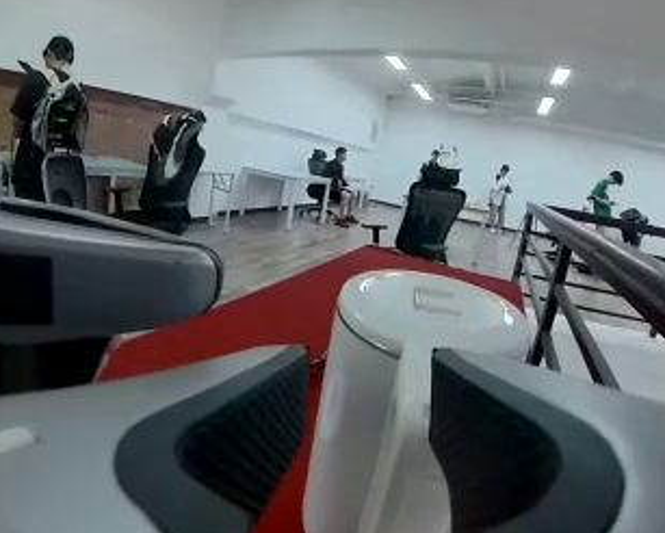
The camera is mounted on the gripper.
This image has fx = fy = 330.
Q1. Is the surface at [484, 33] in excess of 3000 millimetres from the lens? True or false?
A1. false

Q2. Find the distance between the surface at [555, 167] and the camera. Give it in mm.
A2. I'd say 4509 millimetres.

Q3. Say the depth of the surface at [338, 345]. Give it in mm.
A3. 195 millimetres, roughly.

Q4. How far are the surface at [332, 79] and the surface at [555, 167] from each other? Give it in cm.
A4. I get 409.2 centimetres.

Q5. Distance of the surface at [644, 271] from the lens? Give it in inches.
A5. That's 13.6 inches.

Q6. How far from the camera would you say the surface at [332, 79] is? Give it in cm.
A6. The surface at [332, 79] sits about 477.5 centimetres away.

